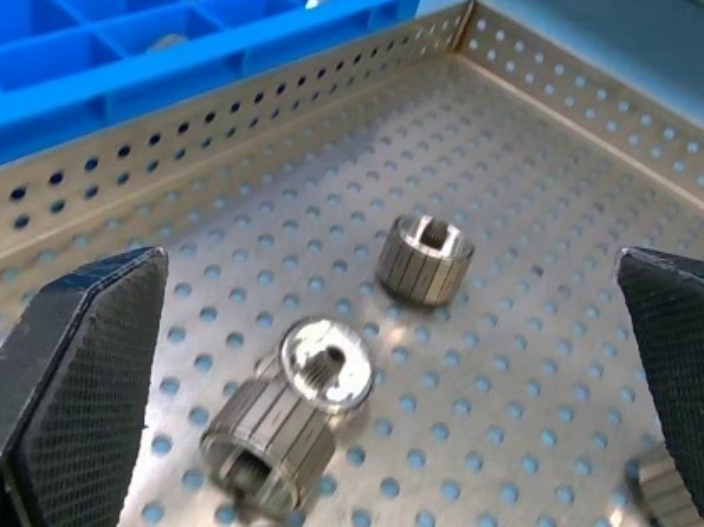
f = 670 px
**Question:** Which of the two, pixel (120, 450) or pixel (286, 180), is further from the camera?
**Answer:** Pixel (286, 180).

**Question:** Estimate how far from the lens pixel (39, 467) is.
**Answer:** 2.3 in.

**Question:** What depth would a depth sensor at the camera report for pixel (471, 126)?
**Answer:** 15.7 in.

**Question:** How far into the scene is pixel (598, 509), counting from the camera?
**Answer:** 9.6 in.

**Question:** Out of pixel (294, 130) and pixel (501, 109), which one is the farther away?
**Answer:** Pixel (501, 109).

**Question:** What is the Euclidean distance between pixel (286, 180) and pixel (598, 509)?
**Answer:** 7.4 in.

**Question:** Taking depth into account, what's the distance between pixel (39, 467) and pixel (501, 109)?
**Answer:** 15.7 in.

